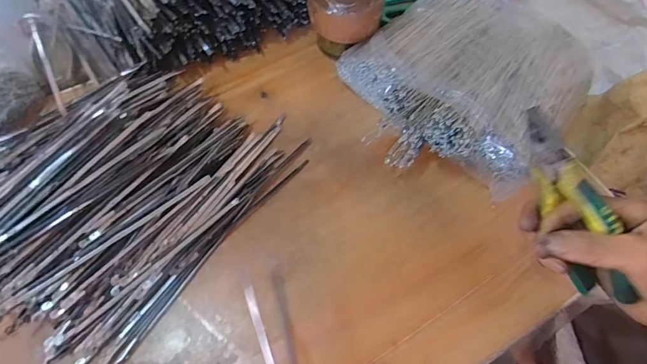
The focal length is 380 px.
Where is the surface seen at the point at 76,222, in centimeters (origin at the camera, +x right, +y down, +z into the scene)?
(-21.2, 3.4, 33.3)

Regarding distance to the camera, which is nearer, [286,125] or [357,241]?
[357,241]

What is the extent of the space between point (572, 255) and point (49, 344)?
412mm

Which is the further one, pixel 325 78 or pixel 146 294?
pixel 325 78

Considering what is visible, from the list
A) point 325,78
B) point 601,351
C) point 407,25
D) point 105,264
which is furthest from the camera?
point 601,351

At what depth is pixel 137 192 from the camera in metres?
0.355

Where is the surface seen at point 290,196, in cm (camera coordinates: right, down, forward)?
(-3.3, 1.4, 38.9)

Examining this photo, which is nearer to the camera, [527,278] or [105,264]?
[105,264]

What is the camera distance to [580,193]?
0.907 ft

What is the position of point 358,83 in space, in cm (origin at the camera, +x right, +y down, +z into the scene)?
(3.8, -10.7, 41.2)

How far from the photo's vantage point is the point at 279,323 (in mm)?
345

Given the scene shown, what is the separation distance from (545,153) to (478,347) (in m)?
0.186

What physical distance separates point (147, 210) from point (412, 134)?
255 millimetres

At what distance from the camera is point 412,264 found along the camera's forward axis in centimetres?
36.8

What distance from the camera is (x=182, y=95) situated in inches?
15.92

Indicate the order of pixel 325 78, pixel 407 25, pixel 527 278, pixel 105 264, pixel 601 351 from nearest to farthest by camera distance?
pixel 105 264 < pixel 527 278 < pixel 407 25 < pixel 325 78 < pixel 601 351

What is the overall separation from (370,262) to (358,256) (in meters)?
0.013

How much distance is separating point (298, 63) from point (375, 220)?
22.3cm

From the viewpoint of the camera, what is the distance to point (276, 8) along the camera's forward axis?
44.9 cm

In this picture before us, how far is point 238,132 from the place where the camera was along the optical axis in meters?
0.410

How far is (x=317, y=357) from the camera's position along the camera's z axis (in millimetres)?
338

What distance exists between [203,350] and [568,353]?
1.574 ft

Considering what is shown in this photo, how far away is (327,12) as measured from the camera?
39.9 centimetres
